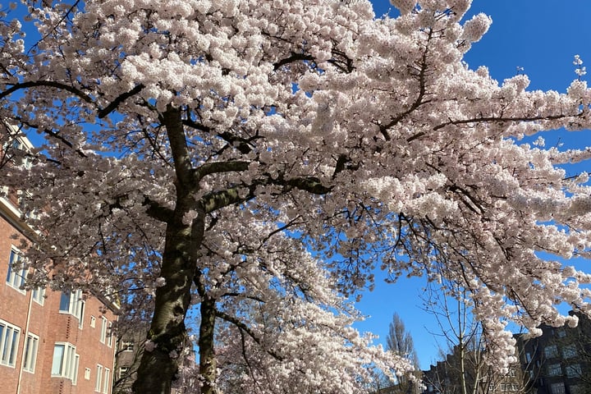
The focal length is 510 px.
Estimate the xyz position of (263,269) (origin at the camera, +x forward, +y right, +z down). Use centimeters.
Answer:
(1254, -77, 177)

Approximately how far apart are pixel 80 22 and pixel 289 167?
3.82 m

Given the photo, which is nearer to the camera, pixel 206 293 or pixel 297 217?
pixel 297 217

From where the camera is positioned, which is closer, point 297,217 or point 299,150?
point 299,150

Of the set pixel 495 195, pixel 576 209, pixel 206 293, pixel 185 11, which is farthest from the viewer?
pixel 206 293

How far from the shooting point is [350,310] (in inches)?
592

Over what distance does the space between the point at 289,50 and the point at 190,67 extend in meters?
3.68

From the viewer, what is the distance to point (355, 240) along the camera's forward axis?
30.1 feet

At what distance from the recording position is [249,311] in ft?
48.1

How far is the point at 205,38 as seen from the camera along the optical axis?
733 cm

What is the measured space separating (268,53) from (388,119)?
13.5 ft

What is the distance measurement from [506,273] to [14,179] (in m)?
8.30

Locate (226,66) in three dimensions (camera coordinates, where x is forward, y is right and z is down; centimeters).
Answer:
(735, -99, -187)

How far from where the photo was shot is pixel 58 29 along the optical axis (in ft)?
29.9

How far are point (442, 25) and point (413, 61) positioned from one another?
42 cm

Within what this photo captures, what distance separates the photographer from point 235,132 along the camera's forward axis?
28.9 ft

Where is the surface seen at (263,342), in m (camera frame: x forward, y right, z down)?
(12.68, -0.80, 3.59)

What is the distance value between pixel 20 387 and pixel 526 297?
18820 mm

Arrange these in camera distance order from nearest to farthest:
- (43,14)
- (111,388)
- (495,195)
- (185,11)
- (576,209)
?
1. (576,209)
2. (495,195)
3. (185,11)
4. (43,14)
5. (111,388)

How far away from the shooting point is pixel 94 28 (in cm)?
798

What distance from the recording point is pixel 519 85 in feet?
18.5

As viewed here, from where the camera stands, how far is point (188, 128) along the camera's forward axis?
1106 centimetres

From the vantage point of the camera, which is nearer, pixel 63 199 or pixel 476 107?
pixel 476 107
